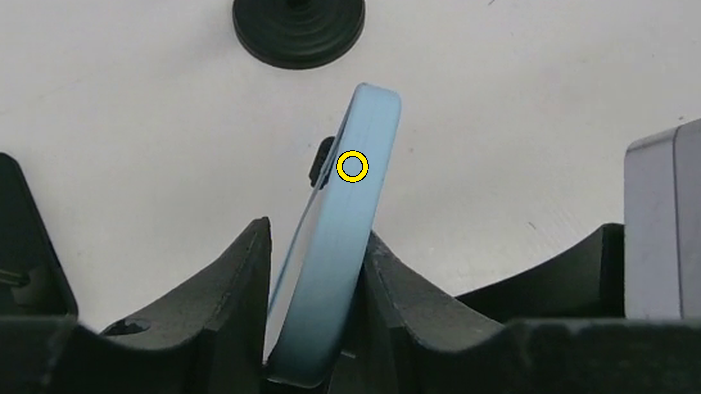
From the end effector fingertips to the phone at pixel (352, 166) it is 35 millimetres.
